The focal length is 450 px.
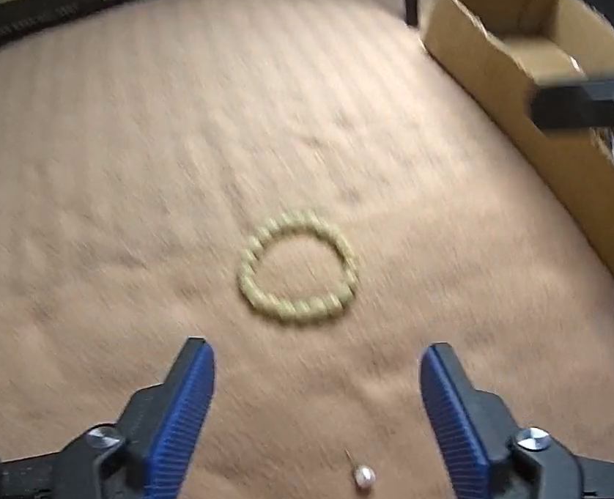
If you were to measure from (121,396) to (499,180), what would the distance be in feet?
0.829

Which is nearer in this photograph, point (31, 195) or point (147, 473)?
point (147, 473)

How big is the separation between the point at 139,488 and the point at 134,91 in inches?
11.08

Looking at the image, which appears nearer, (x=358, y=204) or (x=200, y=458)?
(x=200, y=458)

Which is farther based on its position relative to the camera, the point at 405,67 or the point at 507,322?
the point at 405,67

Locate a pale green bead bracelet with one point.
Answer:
(297,265)

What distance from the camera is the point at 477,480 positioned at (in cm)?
7.1

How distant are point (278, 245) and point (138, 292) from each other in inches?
2.99

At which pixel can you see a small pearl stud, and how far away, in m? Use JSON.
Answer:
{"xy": [362, 478], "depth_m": 0.175}

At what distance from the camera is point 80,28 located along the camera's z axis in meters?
0.323

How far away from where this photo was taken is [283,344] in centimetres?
20.7

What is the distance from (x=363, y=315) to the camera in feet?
0.716

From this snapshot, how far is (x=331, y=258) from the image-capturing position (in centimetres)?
23.3

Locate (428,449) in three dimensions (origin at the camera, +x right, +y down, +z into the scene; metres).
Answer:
(0.055, 0.092, 0.187)

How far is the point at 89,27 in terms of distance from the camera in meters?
0.324

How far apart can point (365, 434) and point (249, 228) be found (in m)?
0.120

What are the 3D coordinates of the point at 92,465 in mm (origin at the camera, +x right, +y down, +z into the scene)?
(-38, 38, 66)

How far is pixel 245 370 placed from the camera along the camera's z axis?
199 millimetres

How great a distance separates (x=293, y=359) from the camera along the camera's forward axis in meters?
0.204
